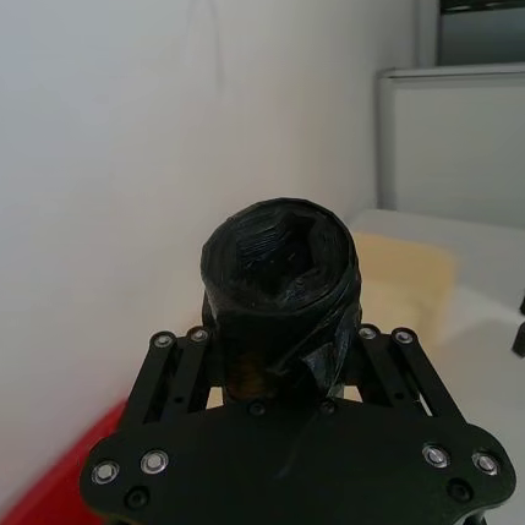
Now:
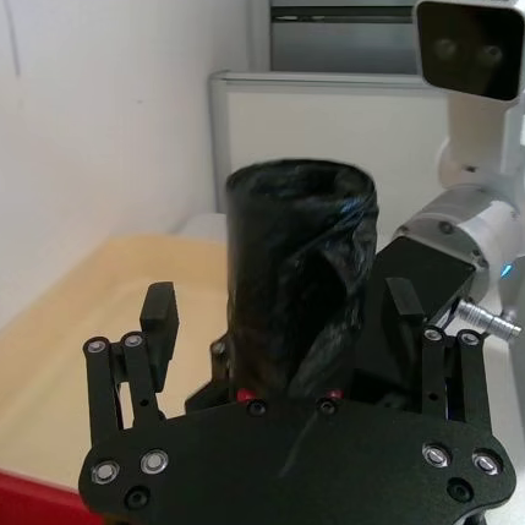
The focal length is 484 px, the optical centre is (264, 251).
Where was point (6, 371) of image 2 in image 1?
hidden
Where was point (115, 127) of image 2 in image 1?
[293, 129]
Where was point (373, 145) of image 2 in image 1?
out of view
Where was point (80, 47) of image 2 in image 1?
[268, 58]
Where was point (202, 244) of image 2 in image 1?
[370, 239]
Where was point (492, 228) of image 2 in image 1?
out of view
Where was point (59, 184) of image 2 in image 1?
[246, 182]
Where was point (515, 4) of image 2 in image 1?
out of view
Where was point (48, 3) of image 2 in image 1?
[246, 22]
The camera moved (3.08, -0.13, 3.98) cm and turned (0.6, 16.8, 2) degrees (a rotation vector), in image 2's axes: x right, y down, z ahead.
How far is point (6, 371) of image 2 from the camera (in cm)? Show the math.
Same point in image 1: hidden, so can't triangulate
Estimated depth ≈ 50.1 cm
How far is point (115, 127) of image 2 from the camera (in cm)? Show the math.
Same point in image 1: (293, 129)
Lens distortion: small
With the camera's turn undone = (293, 129) rotated by (-0.6, -16.8, -2) degrees = (145, 133)
Shift in x = 145 − 115 = 30 px
Pixels from centre = 145 − 264 = -119 px
Depth = (focal length × move right − pixels from centre × move ahead) / shift = (484 × 3.08 − (-119) × 3.98) / 30 = (1490.72 − (-473.62)) / 30 = 1964.34 / 30 = 65.5 cm
